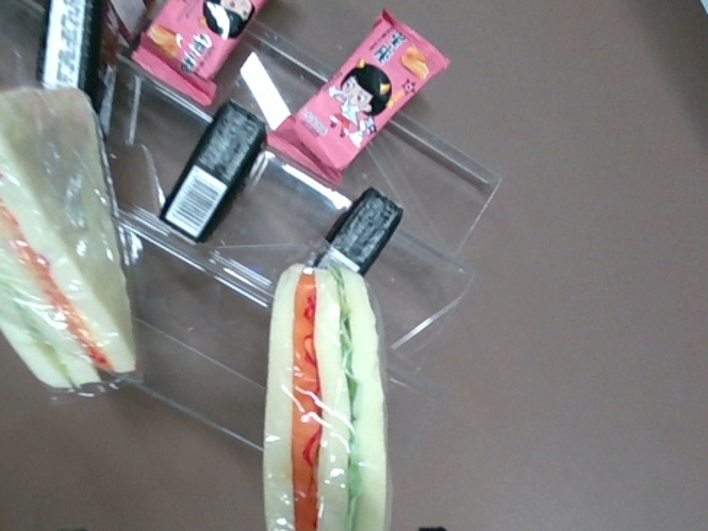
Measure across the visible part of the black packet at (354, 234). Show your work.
Physical size ≈ 2.9 cm
Opposite edges: (336, 222), (380, 252)
Size in the image = √((380 - 336)² + (252 - 222)²) = 53 px
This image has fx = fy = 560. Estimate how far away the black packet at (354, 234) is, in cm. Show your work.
Distance = focal length · physical size / size in the image = 560 · 2.9 / 53 = 30.6 cm
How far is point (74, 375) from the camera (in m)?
0.280
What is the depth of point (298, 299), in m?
0.273
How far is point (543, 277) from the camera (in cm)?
46.4
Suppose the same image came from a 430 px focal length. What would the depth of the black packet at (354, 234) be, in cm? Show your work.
Distance = focal length · physical size / size in the image = 430 · 2.9 / 53 = 23.5 cm
